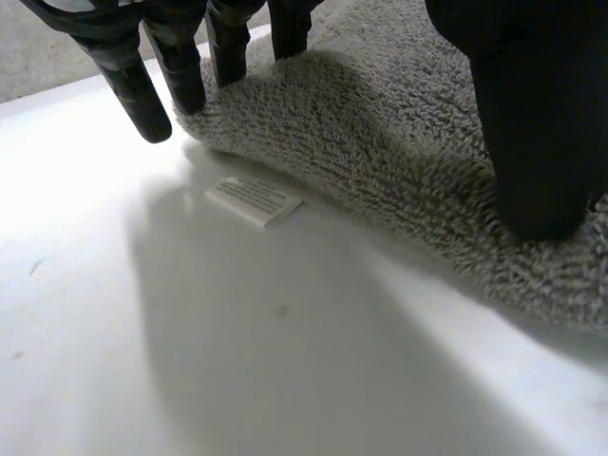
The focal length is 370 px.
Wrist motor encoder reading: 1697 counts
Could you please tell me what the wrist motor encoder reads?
It reads 1697 counts.
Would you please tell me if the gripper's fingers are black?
Yes, they are black.
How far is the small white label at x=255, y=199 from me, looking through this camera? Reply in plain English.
Roughly 11.0 in.
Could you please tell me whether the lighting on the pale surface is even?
No, part of the surface is very bright while other areas are in shadow.
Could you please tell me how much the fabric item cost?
Sorry, the photo can't show that.
